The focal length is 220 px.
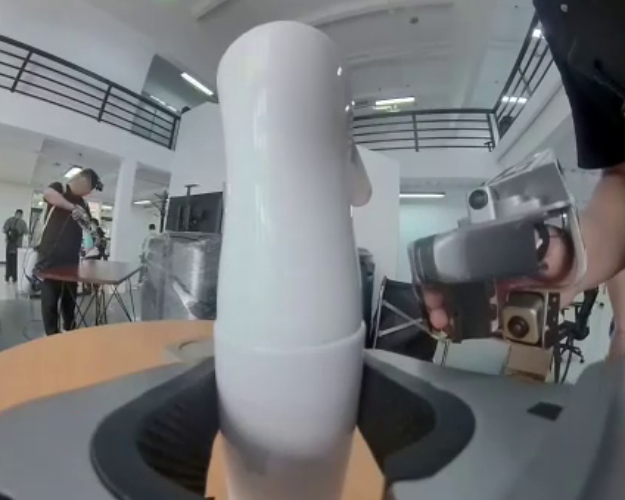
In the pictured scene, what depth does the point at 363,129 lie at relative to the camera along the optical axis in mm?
5337

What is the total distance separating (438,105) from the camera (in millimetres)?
7218

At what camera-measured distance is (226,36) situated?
4818mm

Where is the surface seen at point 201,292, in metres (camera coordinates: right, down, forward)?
(-0.799, 0.319, 1.474)

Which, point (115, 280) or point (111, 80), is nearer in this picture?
point (115, 280)

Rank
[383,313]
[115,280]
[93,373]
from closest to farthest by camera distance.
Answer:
[93,373] < [115,280] < [383,313]

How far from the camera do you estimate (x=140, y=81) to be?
140.14 inches

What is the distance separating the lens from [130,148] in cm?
352.8

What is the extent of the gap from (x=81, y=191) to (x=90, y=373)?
2.267 m

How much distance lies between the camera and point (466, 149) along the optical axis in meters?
4.161

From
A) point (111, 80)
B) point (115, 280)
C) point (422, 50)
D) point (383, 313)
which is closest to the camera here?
point (115, 280)

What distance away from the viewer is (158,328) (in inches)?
30.31

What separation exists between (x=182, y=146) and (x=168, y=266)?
14.406 feet

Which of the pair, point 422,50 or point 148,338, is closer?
point 148,338

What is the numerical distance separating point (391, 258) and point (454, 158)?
317.1cm

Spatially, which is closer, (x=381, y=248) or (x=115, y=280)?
(x=115, y=280)

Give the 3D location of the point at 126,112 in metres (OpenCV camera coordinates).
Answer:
(-4.127, -3.118, 3.450)

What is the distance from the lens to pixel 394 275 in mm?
2899

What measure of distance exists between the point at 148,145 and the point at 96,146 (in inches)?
46.83

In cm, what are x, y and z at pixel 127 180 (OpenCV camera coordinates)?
(-390.6, -147.2, 364.7)

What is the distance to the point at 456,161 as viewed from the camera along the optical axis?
4241 millimetres

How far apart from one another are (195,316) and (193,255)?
44.8 cm

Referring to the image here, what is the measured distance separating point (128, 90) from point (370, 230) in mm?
5769
